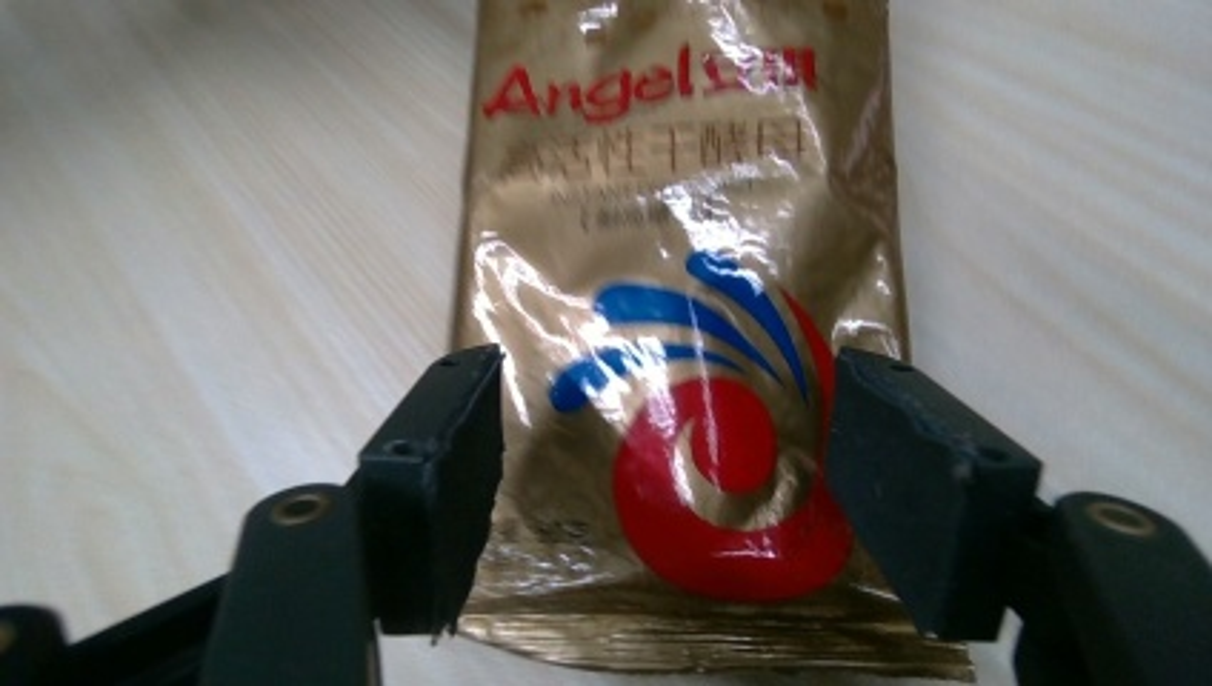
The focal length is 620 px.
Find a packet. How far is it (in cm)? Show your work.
Pixel: (678, 264)
Opposite edges: (455, 340), (904, 340)
Size in pixels = 904 - 455 = 449 px
Actual size ~ 8.1 cm
Depth = focal length * actual size / size in pixels = 620 * 8.1 / 449 = 11.2 cm
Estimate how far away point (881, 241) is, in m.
0.117
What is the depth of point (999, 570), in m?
0.064
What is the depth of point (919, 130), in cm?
14.4
